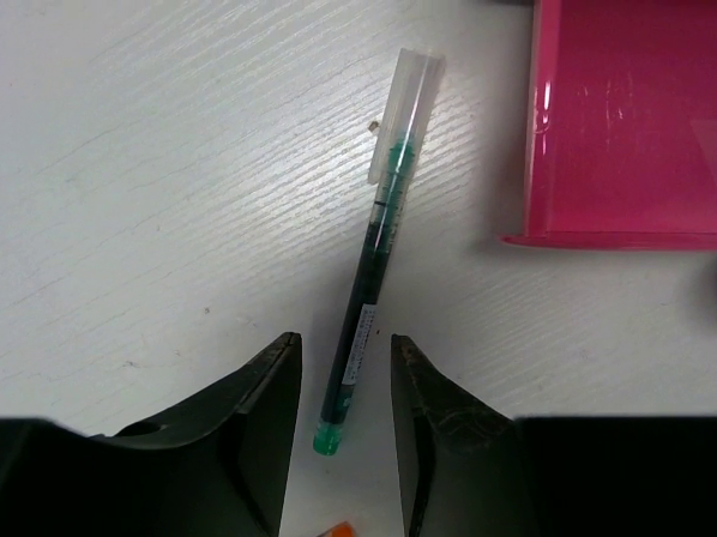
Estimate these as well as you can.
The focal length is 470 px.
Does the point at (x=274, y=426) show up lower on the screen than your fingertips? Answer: yes
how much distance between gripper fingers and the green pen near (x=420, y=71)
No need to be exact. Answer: 9 centimeters
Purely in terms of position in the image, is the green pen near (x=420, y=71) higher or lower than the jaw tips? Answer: higher
